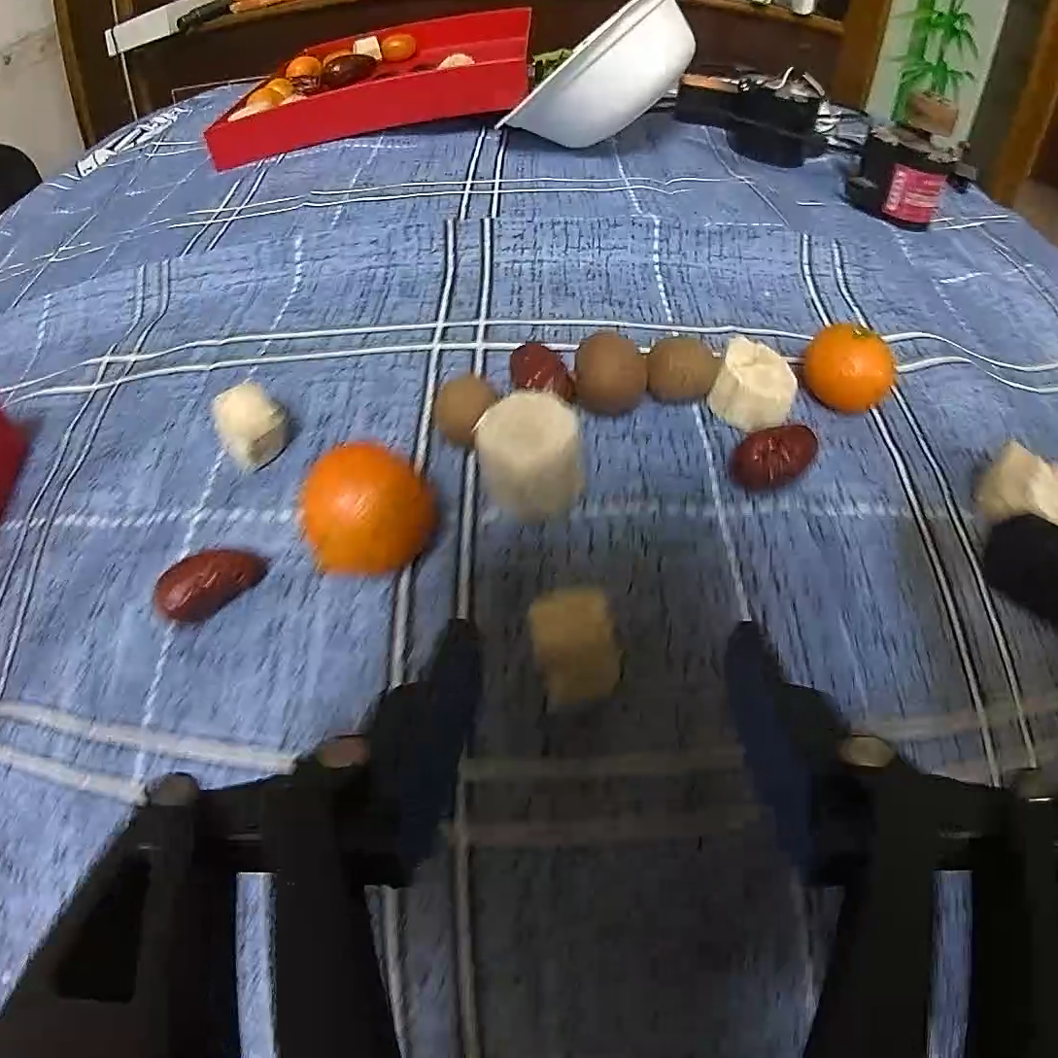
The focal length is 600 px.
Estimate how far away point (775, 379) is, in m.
0.187
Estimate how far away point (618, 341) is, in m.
0.181
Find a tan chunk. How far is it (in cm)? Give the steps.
Location: (576, 642)
Endpoints: (564, 589), (587, 702)
Size in the image = √((587 − 564)² + (702 − 589)²) = 115 px
Physical size ≈ 2.5 cm
Distance = focal length × physical size ÷ size in the image = 600 × 2.5 ÷ 115 = 13.0 cm
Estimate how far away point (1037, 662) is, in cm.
13.8
